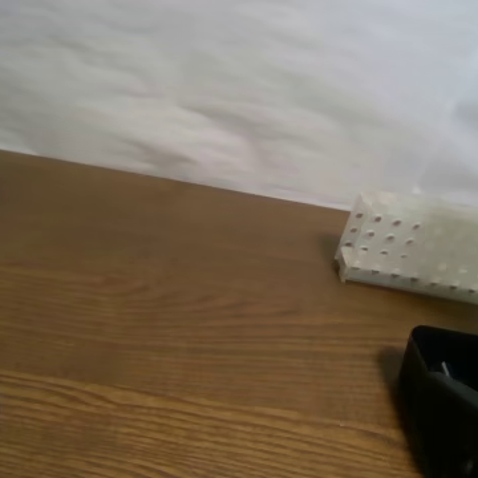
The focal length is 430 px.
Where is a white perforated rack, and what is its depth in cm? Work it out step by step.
Pixel: (422, 246)
Endpoints: (419, 292), (436, 200)
Size in pixels = √((436 − 419)² + (292 − 200)²) = 94 px
Actual size ≈ 10.3 cm
Distance = focal length × actual size ÷ size in pixels = 430 × 10.3 ÷ 94 = 47.1 cm
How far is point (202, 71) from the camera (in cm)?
56.5
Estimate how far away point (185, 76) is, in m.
0.57
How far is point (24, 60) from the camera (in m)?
0.57
